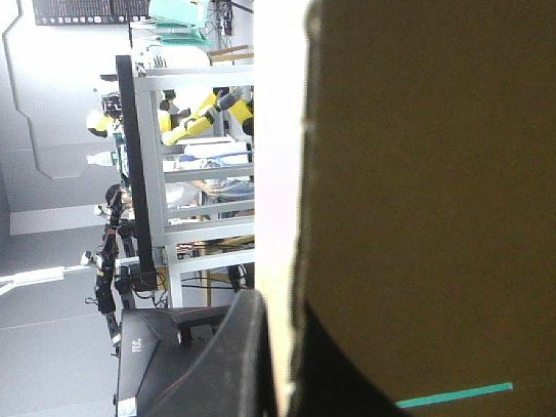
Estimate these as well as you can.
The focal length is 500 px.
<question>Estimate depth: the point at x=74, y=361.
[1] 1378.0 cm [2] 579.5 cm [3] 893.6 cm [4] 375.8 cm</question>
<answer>[4]</answer>
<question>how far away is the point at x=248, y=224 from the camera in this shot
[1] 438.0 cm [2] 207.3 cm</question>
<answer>[2]</answer>
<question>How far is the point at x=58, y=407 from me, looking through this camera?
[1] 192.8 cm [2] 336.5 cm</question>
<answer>[2]</answer>
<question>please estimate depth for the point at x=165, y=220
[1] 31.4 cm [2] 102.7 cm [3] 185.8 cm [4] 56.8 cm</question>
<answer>[3]</answer>
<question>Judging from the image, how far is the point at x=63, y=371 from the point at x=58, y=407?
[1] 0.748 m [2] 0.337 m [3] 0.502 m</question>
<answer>[2]</answer>
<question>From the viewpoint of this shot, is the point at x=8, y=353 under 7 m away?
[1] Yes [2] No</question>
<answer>[1]</answer>
